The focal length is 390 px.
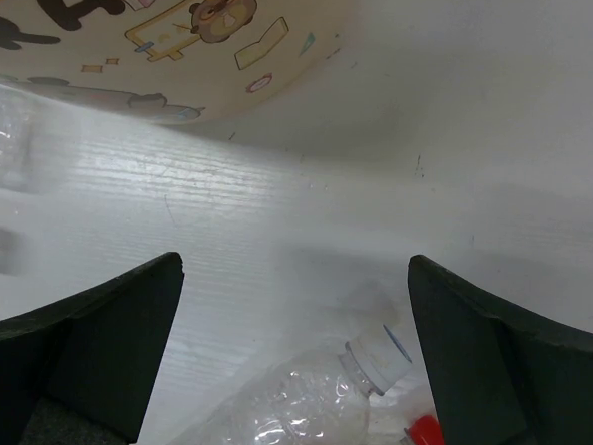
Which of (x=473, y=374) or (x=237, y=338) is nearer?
(x=473, y=374)

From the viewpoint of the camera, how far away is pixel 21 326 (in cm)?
8.1

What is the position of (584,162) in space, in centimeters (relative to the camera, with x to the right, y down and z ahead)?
(17.0, -3.5, 22.4)

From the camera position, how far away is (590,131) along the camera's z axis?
22.3 centimetres

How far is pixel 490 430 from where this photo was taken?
0.266 feet

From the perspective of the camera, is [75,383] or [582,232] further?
[582,232]

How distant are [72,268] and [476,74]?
285 millimetres

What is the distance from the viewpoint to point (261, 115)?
9.64 inches

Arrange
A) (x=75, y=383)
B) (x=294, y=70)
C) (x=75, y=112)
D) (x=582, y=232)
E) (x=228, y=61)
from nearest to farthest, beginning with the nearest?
1. (x=75, y=383)
2. (x=228, y=61)
3. (x=294, y=70)
4. (x=582, y=232)
5. (x=75, y=112)

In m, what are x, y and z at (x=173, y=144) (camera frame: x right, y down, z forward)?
(-0.078, -0.050, 0.252)

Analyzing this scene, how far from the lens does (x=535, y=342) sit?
6.7 centimetres

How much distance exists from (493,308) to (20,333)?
100 mm

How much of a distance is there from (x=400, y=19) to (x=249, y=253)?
17.0 cm

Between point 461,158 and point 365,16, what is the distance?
105 millimetres

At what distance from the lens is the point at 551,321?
81mm

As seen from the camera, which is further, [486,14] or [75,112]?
[75,112]

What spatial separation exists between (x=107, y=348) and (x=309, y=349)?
0.547 feet

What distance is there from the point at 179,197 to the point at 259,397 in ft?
0.450

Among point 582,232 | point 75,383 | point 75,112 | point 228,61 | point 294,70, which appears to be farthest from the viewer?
point 75,112

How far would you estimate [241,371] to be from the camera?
0.254 meters

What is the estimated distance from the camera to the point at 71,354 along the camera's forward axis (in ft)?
0.275

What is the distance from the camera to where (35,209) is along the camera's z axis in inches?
10.43

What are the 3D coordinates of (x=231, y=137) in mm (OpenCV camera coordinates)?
(-41, -53, 248)
